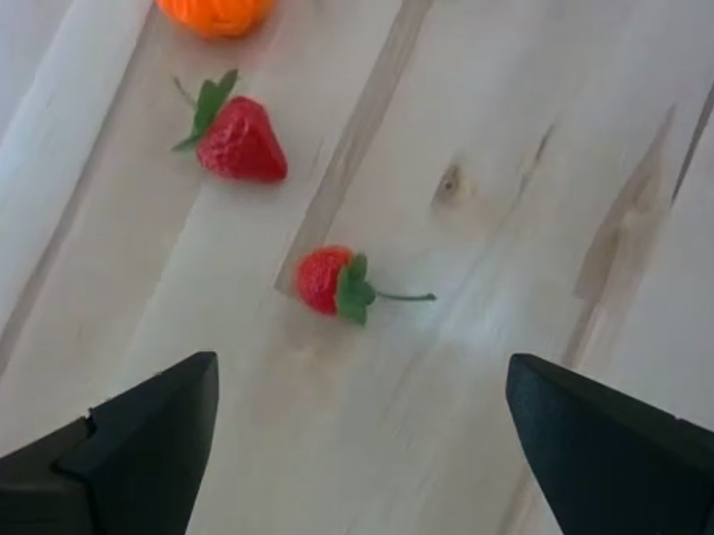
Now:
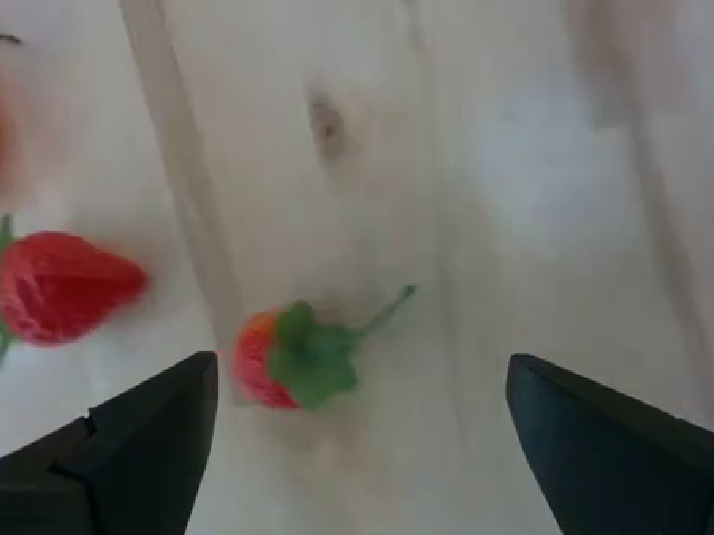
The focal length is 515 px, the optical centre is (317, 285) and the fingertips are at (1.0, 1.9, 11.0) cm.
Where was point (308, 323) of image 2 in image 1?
[363, 270]
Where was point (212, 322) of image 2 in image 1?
[299, 229]
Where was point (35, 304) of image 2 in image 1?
[235, 141]
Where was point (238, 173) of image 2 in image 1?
[384, 164]
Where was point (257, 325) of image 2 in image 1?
[339, 249]
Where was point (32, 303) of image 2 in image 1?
[234, 139]
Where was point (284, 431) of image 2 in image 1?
[290, 327]
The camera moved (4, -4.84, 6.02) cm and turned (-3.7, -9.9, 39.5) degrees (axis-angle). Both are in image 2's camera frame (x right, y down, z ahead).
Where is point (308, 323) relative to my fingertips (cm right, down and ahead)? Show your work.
In image 1: (363, 270)
Lens distortion: small
Corrected for the turn = (363, 270) rotated by (3.7, 9.9, -39.5) degrees = (416, 181)
Parallax in y = 181 - 323 = -142 px
Pixels from centre = 181 - 285 = -104 px
Depth = (focal length * move down - pixels from centre * move ahead) / parallax = (515 * (-4.84) - (-104) * 6.02) / (-142) = (-2492.6 - (-626.08)) / (-142) = -1866.52 / (-142) = 13.1 cm
Right of the camera = (x - centre x) * depth / focal length = (308 - 317) * 13.1 / 515 = -0.2 cm
Down from the camera = (y - centre y) * depth / focal length = (323 - 285) * 13.1 / 515 = 1.0 cm
Offset = (right, down, depth) - fingertips = (-0.2, 1.0, 13.1) - (1.0, 1.9, 11.0) = (-1.2, -0.9, 2.1) cm
Between the fingers? no
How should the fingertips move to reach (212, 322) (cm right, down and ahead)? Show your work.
In image 1: (299, 229)
Lens distortion: small
Corrected for the turn = (299, 229) rotated by (3.7, 9.9, -39.5) degrees = (339, 192)
Parallax in y = 192 - 322 = -130 px
Pixels from centre = 192 - 285 = -93 px
Depth = (focal length * move down - pixels from centre * move ahead) / parallax = (515 * (-4.84) - (-93) * 6.02) / (-130) = (-2492.6 - (-559.86)) / (-130) = -1932.74 / (-130) = 14.9 cm
Right of the camera = (x - centre x) * depth / focal length = (212 - 317) * 14.9 / 515 = -3.0 cm
Down from the camera = (y - centre y) * depth / focal length = (322 - 285) * 14.9 / 515 = 1.1 cm
Offset = (right, down, depth) - fingertips = (-3.0, 1.1, 14.9) - (1.0, 1.9, 11.0) = (-4.0, -0.8, 3.9) cm
Between the fingers? no
